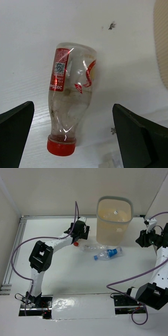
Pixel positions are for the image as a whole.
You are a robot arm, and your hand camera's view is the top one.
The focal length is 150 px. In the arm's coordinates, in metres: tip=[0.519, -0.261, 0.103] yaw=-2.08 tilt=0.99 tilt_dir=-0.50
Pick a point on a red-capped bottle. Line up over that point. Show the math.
Red-capped bottle: at (73, 85)
Going straight down, the gripper lands at: (74, 106)
Offset right in the picture ≈ -0.003 m
Offset up in the picture ≈ 0.027 m
Picture right, in the arm's axes = (cos(yaw), sin(yaw)) = (cos(-2.08), sin(-2.08)) = (-0.487, -0.873)
Picture up, in the arm's axes = (-sin(yaw), cos(yaw)) = (0.873, -0.487)
Move = offset right × picture right + offset up × picture up = -0.003 × (-0.487, -0.873) + 0.027 × (0.873, -0.487) = (0.025, -0.011) m
New position = tip + move = (0.519, -0.261) + (0.025, -0.011) = (0.544, -0.272) m
Length of the move = √(0.025² + (-0.011)²) = 0.027 m
Lined up before moving (within 0.02 m)? 0.027 ≥ 0.02, so no
